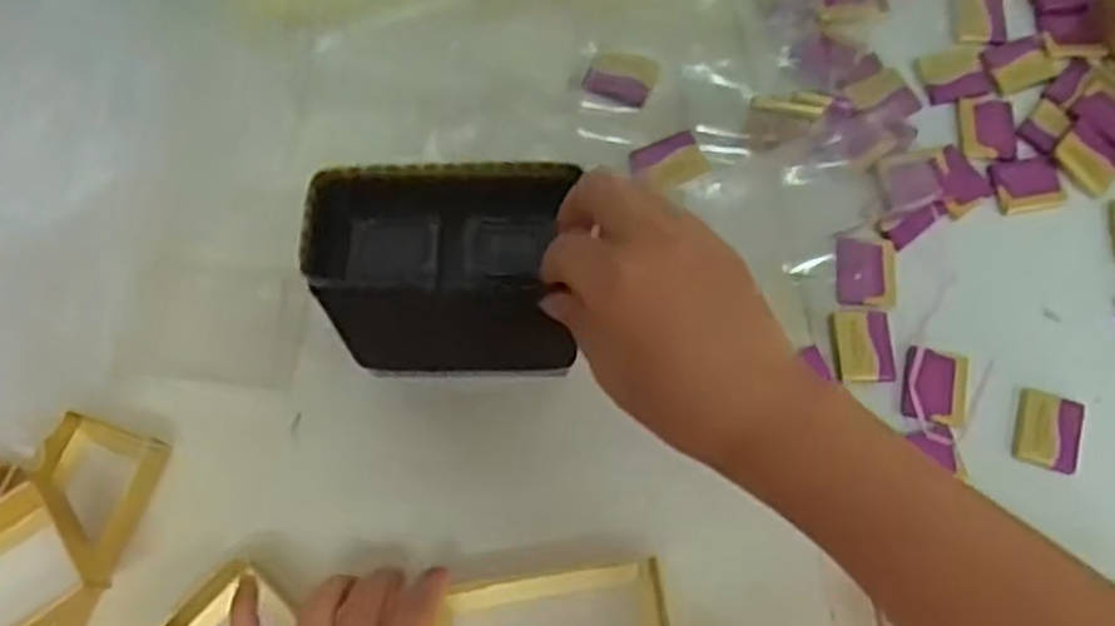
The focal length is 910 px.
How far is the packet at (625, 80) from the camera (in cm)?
55.4
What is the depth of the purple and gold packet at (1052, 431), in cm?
48.4
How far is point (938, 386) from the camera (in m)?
0.49
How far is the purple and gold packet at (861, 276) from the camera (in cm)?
50.9
